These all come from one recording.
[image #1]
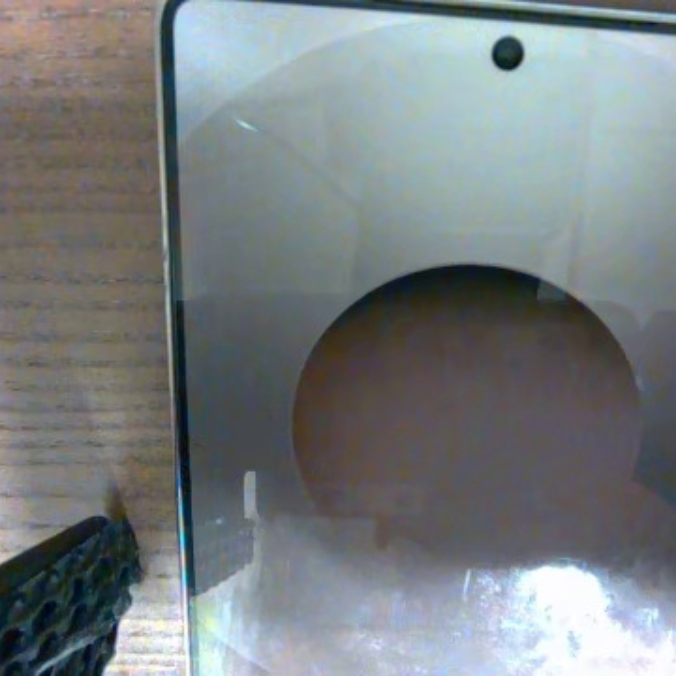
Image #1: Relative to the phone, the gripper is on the left.
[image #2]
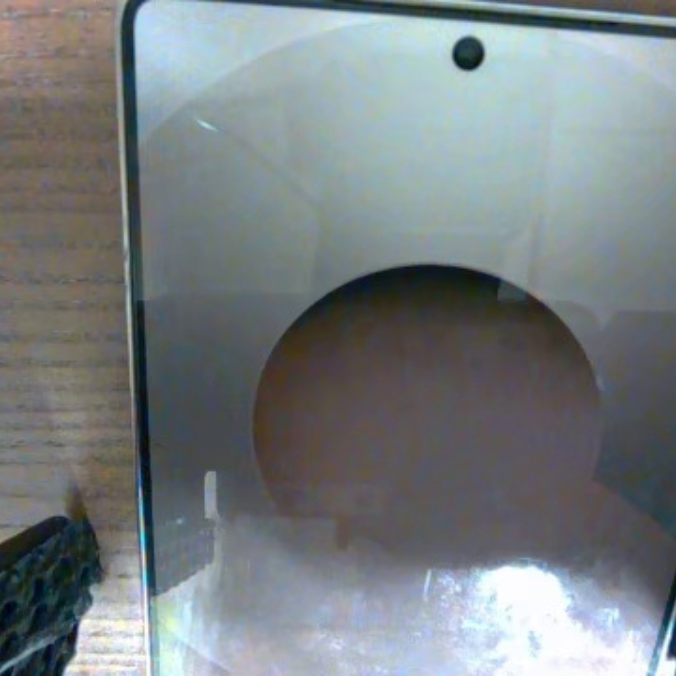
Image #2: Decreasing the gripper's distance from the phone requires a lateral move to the right.
